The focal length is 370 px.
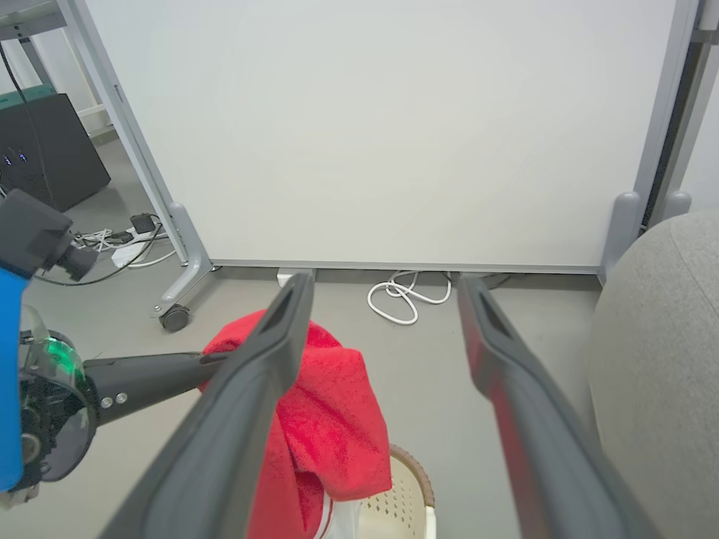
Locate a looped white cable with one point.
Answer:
(402, 296)

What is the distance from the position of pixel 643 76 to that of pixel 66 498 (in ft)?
3.590

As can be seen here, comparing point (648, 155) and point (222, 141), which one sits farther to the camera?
point (222, 141)

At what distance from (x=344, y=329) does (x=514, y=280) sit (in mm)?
408

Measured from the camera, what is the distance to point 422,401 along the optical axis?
60.8 centimetres

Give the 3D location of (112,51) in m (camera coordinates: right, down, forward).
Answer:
(-0.467, -0.413, 0.696)

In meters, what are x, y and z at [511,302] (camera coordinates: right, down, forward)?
(0.329, 0.071, 0.768)

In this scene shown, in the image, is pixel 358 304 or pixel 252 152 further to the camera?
pixel 358 304

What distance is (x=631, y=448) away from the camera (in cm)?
29.6

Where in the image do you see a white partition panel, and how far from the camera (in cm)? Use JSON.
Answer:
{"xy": [377, 128], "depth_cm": 64.8}

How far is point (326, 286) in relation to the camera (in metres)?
0.917

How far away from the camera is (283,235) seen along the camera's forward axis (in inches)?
33.63

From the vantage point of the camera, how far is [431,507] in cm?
33.7

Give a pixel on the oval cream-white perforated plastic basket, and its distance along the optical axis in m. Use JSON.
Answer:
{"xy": [405, 494], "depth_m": 0.391}

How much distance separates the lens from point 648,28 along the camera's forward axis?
455 millimetres

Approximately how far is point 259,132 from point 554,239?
2.006ft

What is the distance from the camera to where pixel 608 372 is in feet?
1.234

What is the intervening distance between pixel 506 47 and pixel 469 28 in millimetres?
62

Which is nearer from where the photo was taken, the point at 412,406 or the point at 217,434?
the point at 217,434

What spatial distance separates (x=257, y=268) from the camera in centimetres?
104.0
